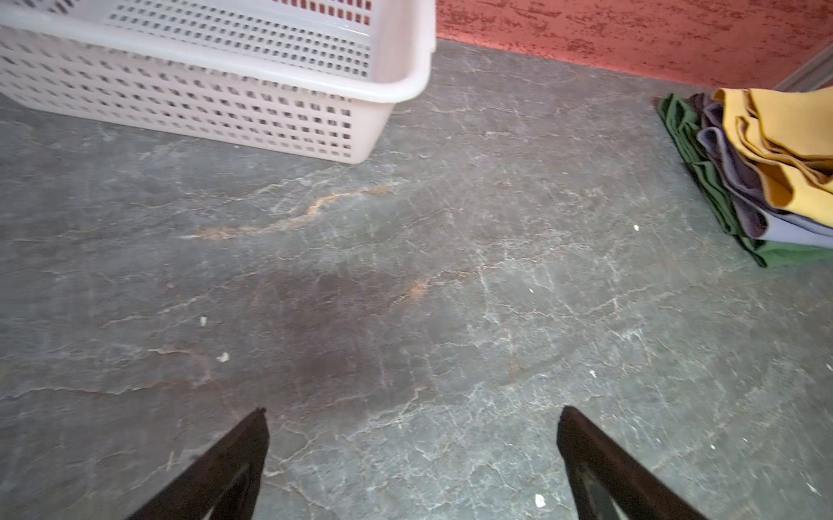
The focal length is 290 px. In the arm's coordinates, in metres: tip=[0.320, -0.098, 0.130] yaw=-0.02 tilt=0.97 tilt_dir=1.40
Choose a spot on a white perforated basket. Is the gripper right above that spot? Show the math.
White perforated basket: at (290, 76)
Spot straight below the gripper: (375, 423)
Gap right in the image ~ -0.070 m
Gap up in the image ~ 0.164 m
Image right, in the arm's axes = (cos(yaw), sin(yaw)) = (cos(-0.02), sin(-0.02)) = (1.000, -0.020)
Image up, in the arm's axes = (-sin(yaw), cos(yaw)) = (0.020, 1.000)
Move = gap right * image right + gap up * image up = -0.070 * (1.000, -0.020) + 0.164 * (0.020, 1.000) = (-0.067, 0.165) m
New position = tip + move = (0.320, -0.098) + (-0.067, 0.165) = (0.253, 0.067) m
Length of the move = sqrt((-0.067)**2 + 0.165**2) = 0.178 m
Lined up (within 0.02 m)? 0.178 >= 0.02, so no
